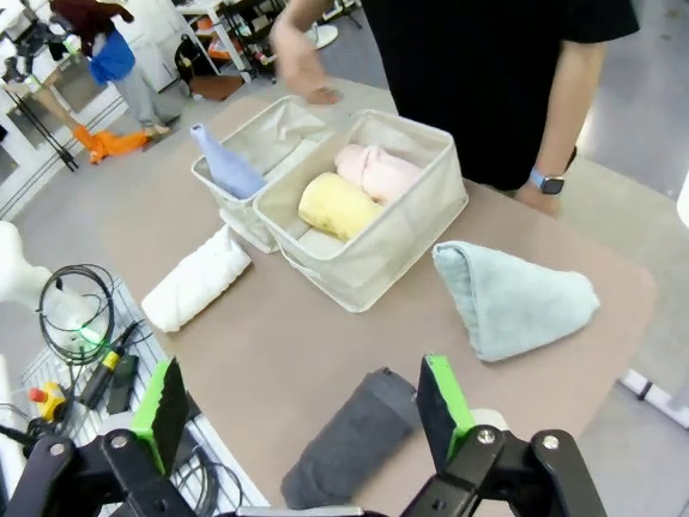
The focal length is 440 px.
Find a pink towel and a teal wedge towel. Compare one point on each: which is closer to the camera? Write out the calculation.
Pink towel: pixel (384, 175), depth ≈ 70.4 cm
Teal wedge towel: pixel (517, 306), depth ≈ 45.7 cm
Depths: 45.7 < 70.4
Closer: teal wedge towel
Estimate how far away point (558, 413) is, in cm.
44.8
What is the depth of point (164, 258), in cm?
92.6
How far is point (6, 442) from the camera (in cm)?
85.9
